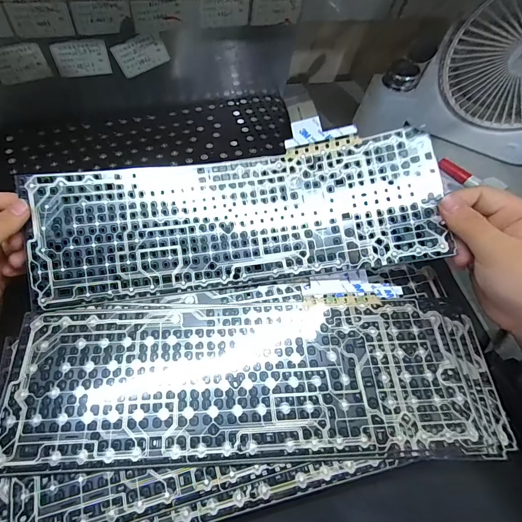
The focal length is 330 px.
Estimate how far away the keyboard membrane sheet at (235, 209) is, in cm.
29.9
